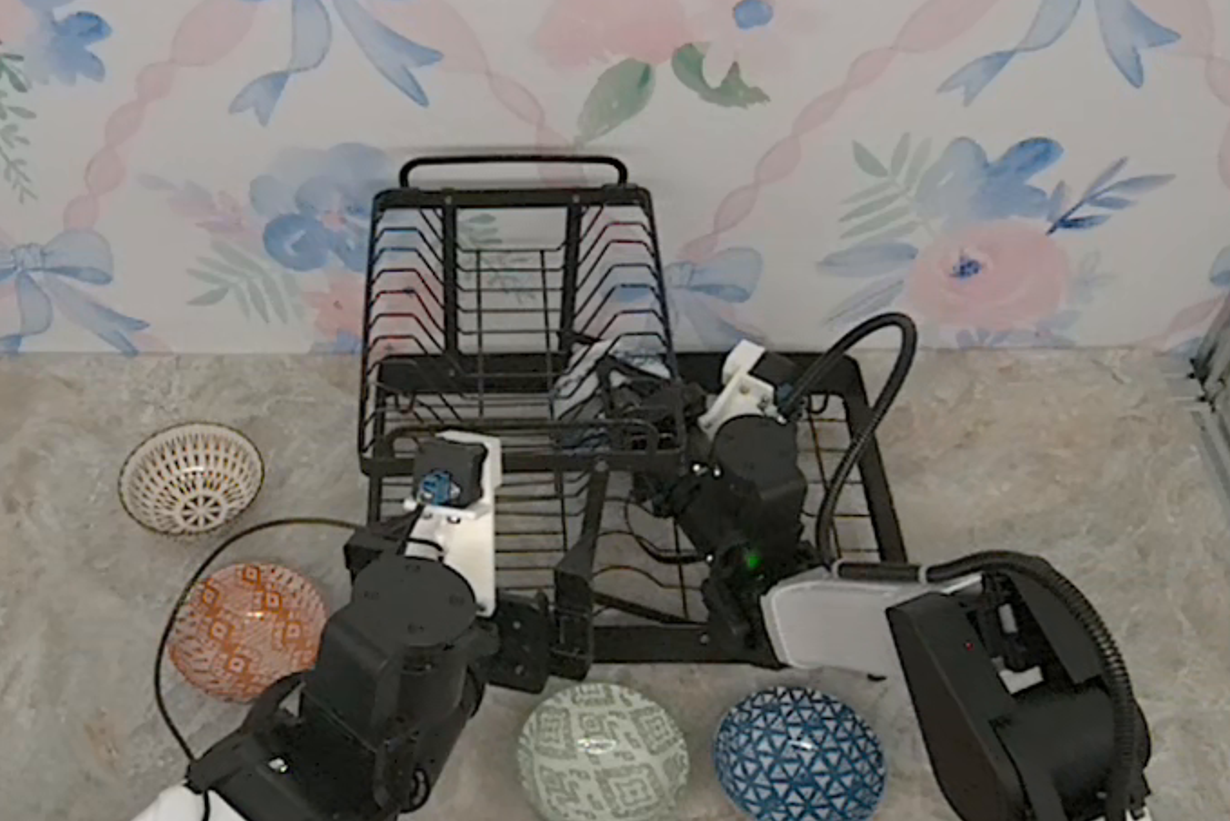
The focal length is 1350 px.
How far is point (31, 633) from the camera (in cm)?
104.8
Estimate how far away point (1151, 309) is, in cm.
122.0
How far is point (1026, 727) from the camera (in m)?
0.676
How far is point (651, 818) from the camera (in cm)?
93.6
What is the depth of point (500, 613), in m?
0.702
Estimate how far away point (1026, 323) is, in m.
1.232
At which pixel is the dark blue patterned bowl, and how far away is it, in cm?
(803, 763), 96.3 cm
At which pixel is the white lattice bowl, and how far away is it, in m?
(196, 479), 1.116 m
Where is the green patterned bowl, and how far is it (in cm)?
(604, 760), 96.1 cm
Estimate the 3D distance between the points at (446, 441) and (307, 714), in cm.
15.9
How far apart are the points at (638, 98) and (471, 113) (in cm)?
13.1
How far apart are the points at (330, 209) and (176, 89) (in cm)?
15.9
